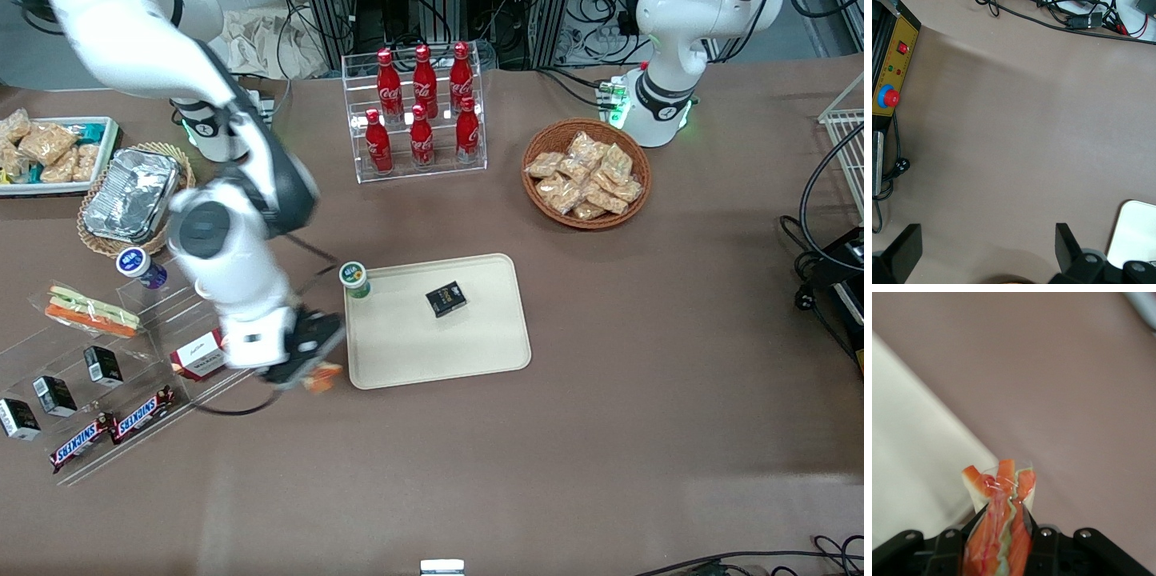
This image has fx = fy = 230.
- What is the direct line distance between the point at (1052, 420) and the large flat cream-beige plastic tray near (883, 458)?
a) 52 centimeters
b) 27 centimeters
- b) 27 centimeters
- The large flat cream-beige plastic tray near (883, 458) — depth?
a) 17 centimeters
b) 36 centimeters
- b) 36 centimeters
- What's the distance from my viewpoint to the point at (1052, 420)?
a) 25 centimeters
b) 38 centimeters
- b) 38 centimeters
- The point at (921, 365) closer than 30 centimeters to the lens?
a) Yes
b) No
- b) No
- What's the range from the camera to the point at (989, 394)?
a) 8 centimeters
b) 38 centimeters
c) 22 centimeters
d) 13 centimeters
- b) 38 centimeters
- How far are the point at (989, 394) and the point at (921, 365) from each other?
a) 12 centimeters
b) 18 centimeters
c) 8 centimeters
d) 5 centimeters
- a) 12 centimeters
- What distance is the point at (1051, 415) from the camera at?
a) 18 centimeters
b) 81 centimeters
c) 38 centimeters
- c) 38 centimeters
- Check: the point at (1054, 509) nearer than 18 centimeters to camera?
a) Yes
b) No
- b) No
